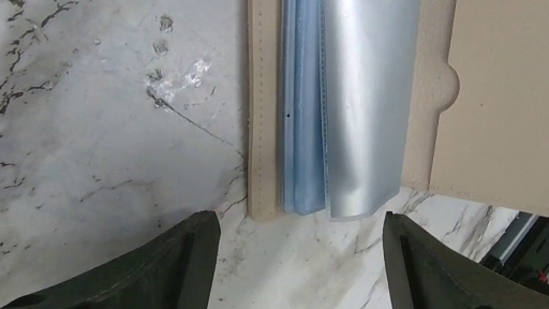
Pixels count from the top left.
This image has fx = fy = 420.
Is the gripper currently to the right of the card holder located at (x=519, y=89), so that it must move left?

no

How far must you still advance to be level with the card holder located at (x=519, y=89)?

~2.2 inches

